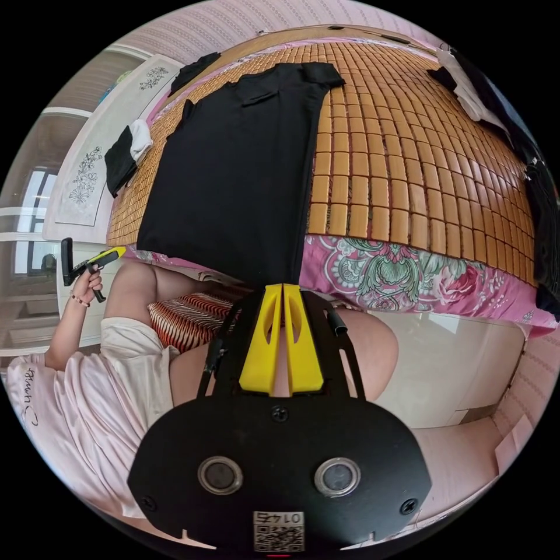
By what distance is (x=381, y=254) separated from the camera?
0.558 ft

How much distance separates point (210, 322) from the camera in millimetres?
319

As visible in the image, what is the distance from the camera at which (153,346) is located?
301 millimetres

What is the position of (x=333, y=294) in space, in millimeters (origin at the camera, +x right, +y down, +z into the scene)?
(74, 12, 224)

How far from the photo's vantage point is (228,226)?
9.53 inches

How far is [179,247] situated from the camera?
30.8 centimetres

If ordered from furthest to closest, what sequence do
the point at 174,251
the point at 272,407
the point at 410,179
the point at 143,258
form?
the point at 143,258, the point at 174,251, the point at 410,179, the point at 272,407

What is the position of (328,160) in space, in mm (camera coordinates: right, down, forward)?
(64, -171, 180)

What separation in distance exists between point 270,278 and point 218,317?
0.648ft

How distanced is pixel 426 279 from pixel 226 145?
16.15 inches

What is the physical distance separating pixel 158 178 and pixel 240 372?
22.71 inches

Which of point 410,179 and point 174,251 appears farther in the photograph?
point 174,251

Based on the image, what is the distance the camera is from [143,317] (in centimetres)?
35.6

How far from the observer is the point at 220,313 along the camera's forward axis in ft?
1.203

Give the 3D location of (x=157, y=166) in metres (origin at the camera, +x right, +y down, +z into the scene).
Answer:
(-0.430, -0.411, 0.373)

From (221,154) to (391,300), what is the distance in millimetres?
388

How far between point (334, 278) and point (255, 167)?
212 millimetres

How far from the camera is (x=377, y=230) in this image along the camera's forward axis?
0.164 m

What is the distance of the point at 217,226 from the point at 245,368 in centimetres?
24.8

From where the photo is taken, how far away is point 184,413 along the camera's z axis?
0.040m

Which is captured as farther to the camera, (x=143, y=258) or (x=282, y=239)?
(x=143, y=258)

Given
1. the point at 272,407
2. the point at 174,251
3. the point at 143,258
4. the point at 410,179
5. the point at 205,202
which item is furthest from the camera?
the point at 143,258

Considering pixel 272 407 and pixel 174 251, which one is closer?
pixel 272 407
